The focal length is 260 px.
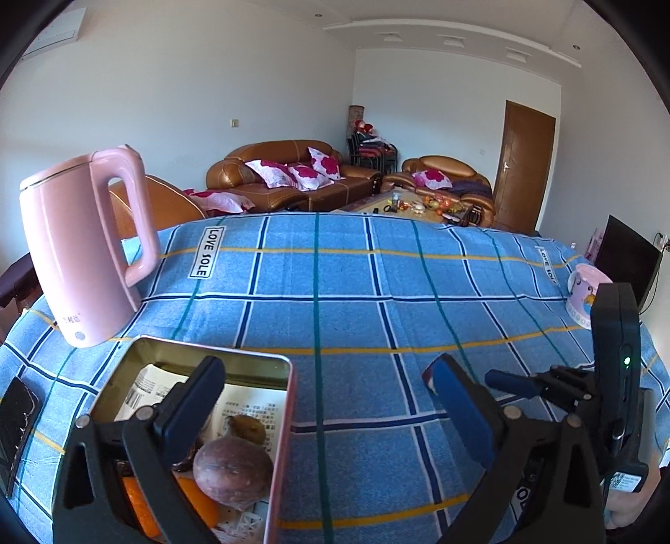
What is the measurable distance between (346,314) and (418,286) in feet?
0.368

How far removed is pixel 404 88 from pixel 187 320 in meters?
4.596

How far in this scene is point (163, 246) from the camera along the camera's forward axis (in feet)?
1.127

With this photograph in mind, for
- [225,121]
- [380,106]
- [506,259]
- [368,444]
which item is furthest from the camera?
[380,106]

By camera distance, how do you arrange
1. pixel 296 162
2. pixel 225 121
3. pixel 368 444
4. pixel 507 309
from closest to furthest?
pixel 368 444 < pixel 507 309 < pixel 225 121 < pixel 296 162

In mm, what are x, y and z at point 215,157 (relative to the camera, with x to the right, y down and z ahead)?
(-1118, -1293, 2152)

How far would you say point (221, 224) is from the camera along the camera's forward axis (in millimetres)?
366

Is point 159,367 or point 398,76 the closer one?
point 159,367

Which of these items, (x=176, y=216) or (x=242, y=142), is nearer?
(x=176, y=216)

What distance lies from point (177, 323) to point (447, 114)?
4.421 m

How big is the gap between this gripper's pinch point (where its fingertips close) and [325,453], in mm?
92

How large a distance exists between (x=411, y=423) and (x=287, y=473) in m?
0.105

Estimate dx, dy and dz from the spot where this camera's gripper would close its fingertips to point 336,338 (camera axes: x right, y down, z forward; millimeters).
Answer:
(9, 19, 127)

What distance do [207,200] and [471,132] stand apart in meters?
3.900

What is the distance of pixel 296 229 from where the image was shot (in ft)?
1.214

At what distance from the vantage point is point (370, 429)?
175 millimetres

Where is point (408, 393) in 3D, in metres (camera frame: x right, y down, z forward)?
(0.071, 0.094, 0.204)

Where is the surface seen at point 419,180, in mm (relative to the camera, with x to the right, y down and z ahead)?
(1217, -1402, 3022)

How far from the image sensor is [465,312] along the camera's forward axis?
0.296m

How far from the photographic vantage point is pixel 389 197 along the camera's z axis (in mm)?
1950

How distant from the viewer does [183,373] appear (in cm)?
20.5

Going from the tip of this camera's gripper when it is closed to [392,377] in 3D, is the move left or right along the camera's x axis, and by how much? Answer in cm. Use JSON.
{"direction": "right", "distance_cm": 5.9}

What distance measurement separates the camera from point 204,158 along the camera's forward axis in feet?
6.749

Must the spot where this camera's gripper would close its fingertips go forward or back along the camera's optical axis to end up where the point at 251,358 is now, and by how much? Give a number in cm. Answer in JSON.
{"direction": "forward", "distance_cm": 5.1}

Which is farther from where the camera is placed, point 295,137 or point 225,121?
point 295,137

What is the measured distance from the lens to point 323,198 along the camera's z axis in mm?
2278

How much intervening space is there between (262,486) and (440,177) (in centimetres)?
359.9
